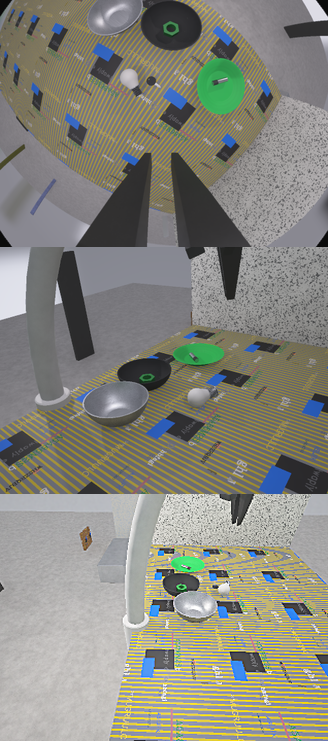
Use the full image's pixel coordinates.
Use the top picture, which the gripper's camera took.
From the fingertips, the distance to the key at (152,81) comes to 24.9 centimetres.
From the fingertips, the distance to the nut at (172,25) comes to 32.3 centimetres.
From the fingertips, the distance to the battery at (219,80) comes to 29.4 centimetres.
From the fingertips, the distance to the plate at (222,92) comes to 31.1 centimetres.
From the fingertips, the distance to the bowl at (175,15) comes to 35.6 centimetres.
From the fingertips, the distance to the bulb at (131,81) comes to 22.3 centimetres.
